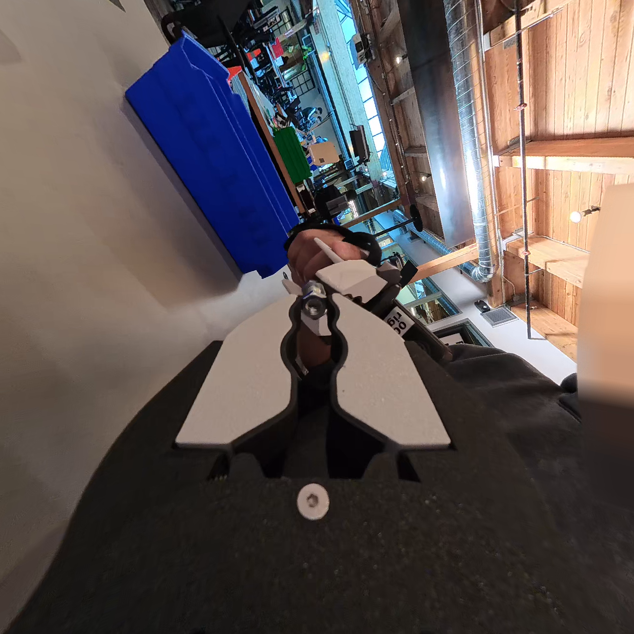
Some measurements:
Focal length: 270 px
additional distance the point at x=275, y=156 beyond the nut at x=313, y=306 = 138.4 centimeters
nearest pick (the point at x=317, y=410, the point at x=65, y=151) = the point at x=65, y=151
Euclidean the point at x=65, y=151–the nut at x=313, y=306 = 25.5 centimeters
